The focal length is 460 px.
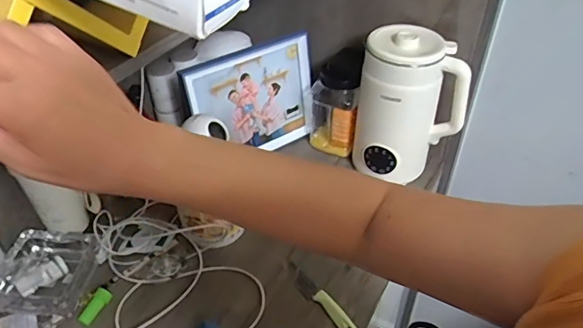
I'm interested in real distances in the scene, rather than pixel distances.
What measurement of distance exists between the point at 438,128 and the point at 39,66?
2.352 ft

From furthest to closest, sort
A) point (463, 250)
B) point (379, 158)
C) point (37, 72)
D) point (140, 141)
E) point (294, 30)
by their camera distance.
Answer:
point (294, 30)
point (379, 158)
point (463, 250)
point (140, 141)
point (37, 72)

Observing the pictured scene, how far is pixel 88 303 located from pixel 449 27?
2.473 feet

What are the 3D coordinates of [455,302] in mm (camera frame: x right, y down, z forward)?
(126, 107, 355)

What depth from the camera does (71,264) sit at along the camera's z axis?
77.3 centimetres

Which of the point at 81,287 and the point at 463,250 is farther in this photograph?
the point at 81,287

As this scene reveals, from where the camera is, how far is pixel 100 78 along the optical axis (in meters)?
0.302

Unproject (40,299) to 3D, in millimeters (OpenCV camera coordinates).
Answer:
(-376, 204, 699)

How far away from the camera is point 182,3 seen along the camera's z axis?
11.49 inches

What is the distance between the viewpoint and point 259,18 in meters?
0.999

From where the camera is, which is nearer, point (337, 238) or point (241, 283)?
point (337, 238)

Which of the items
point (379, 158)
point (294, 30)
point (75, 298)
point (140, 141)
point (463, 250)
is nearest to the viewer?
point (140, 141)

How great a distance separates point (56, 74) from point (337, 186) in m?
0.207

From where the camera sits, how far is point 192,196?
1.059 ft

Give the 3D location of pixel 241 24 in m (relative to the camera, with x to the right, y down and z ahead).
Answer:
(-0.108, -0.304, 1.018)

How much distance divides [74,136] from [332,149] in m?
0.747

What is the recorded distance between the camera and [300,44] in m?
0.947

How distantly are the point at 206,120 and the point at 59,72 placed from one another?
420mm

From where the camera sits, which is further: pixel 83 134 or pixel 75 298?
pixel 75 298

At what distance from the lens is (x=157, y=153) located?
30.9 cm

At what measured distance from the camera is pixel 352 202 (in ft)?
1.178

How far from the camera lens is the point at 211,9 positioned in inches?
11.55

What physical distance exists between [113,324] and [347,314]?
0.346m
